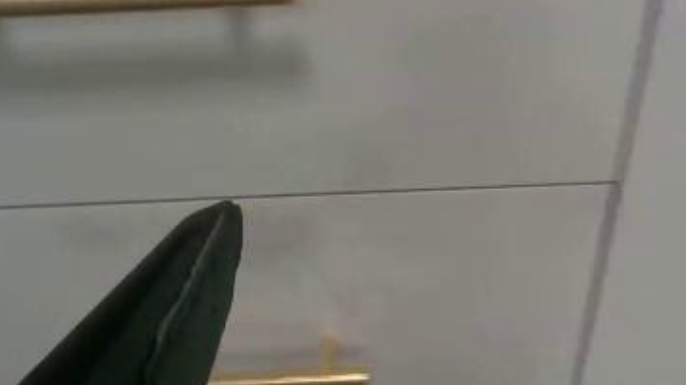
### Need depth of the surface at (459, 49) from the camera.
11.0 inches

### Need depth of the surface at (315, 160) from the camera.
12.8 inches

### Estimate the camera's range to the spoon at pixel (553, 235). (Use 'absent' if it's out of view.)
absent

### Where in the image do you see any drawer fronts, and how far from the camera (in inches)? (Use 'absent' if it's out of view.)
(399, 116), 12.0 inches

